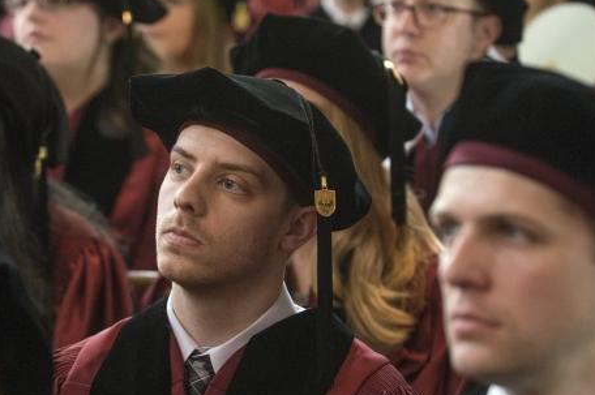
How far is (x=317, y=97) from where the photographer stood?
1086 centimetres

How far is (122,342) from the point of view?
902 centimetres

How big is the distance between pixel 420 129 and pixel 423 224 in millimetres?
1195

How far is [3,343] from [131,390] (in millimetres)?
1657

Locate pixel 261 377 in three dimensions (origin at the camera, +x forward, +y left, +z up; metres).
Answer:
(8.80, 0.08, -0.41)

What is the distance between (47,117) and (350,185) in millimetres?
2890

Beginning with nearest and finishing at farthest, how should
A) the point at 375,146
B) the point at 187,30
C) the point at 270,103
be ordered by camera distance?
the point at 270,103, the point at 375,146, the point at 187,30

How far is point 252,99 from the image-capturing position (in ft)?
28.6

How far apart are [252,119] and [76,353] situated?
0.82 metres

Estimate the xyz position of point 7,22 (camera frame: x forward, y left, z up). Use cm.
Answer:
(1934, 145, 87)

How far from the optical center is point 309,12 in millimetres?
20319

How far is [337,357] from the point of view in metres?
8.85

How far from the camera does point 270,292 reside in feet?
29.6

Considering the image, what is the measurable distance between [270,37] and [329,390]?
2490mm

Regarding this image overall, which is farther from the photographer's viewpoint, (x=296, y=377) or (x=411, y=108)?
(x=411, y=108)

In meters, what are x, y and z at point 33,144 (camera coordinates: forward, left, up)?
(11.66, 0.80, 0.16)

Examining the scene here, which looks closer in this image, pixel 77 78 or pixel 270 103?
pixel 270 103

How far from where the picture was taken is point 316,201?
8.72m

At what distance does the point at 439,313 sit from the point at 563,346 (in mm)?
4990

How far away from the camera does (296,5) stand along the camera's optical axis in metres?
22.9

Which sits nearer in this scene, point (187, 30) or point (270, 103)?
point (270, 103)

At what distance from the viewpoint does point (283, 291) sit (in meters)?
9.16

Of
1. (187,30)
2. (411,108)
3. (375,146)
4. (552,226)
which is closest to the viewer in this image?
(552,226)
